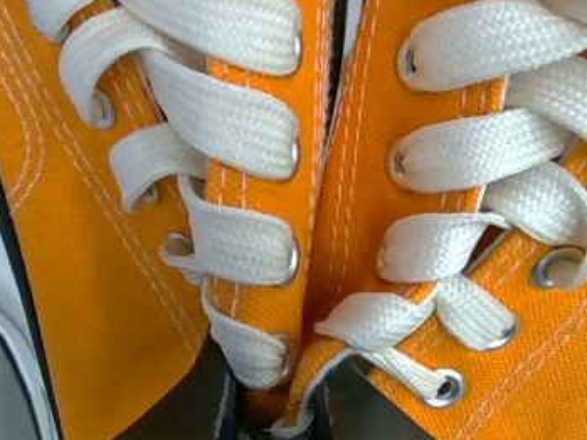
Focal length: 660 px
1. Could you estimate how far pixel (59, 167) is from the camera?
5.2 inches
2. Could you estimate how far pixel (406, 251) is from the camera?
4.4 inches
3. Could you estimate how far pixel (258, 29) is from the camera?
3.9 inches
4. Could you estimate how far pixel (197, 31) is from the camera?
3.9 inches
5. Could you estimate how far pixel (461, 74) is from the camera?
4.0 inches
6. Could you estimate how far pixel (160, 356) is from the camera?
5.5 inches
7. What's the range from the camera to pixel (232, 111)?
3.9 inches
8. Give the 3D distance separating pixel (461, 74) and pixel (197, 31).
1.6 inches
